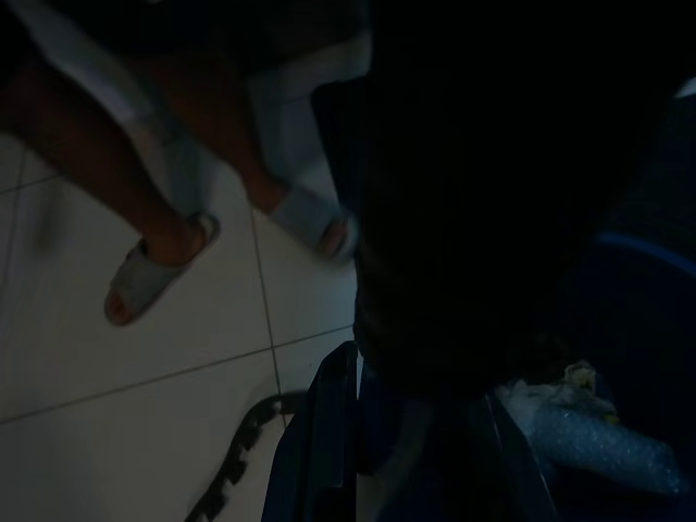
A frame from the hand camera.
Please tell me the depth of the spot at 325,467 as seen from the camera. Report lengths in cm. A rough figure will do.

7 cm

Compute the depth of the spot at 224,262 in camera coordinates. Report lengths in cm. A rough figure will do.

79 cm

I want to know how far the spot at 92,396 is from the spot at 224,262. Report lengths in cm. A rough figure will do.

31 cm

Please tell me the depth of the spot at 604,465 as seen from the camera. Report lengths in cm. A rough figure will do.

42 cm

Give the 3D distance separating the spot at 325,467 and the spot at 251,204. Report lengths in cm. A rough figure will do.

72 cm

How far from the camera would you say the spot at 251,204 is (cm)? A rough figure will do.

76 cm

For this image, is the spot at 188,371 less than 40 cm away from the camera?

No

